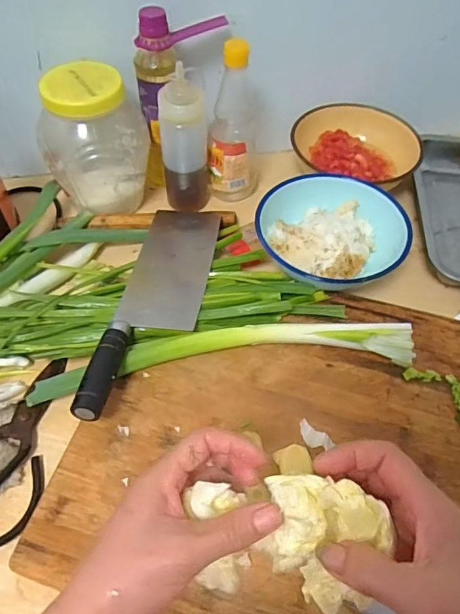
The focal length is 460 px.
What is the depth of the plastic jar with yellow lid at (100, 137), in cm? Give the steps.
Edges: (92, 61), (93, 215)
True size: about 19.3 cm
Apparent size = sqrt((93 - 92)^2 + (215 - 61)^2) = 154 px
Depth = focal length * true size / apparent size = 460 * 19.3 / 154 = 57.6 cm
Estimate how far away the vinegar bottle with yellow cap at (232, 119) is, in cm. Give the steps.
Edges: (228, 39), (235, 201)
True size: about 21.5 cm
Apparent size = sqrt((235 - 228)^2 + (201 - 39)^2) = 162 px
Depth = focal length * true size / apparent size = 460 * 21.5 / 162 = 61.0 cm
